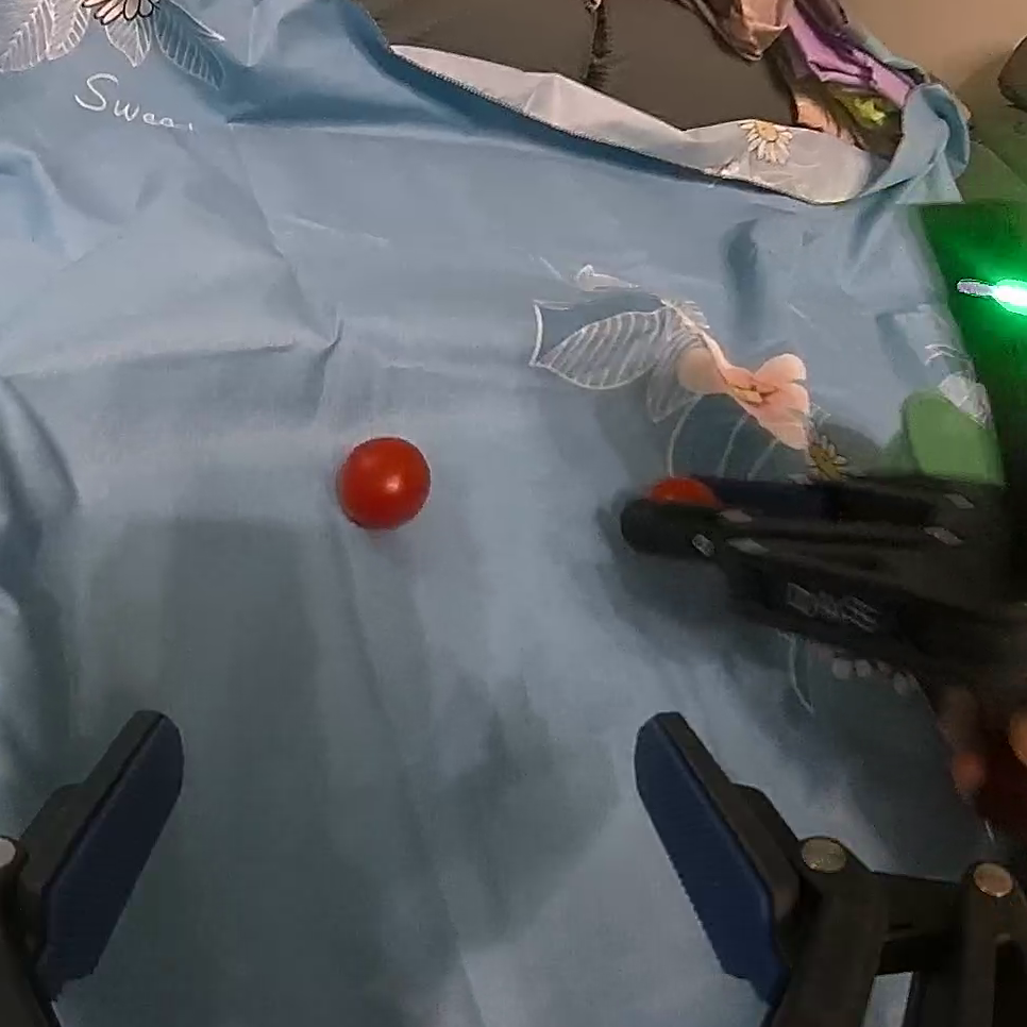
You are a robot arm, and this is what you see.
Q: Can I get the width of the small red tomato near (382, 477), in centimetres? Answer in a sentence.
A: I'd say 2.8 cm.
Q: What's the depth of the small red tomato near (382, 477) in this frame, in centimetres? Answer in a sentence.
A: Its depth is about 18.9 cm.
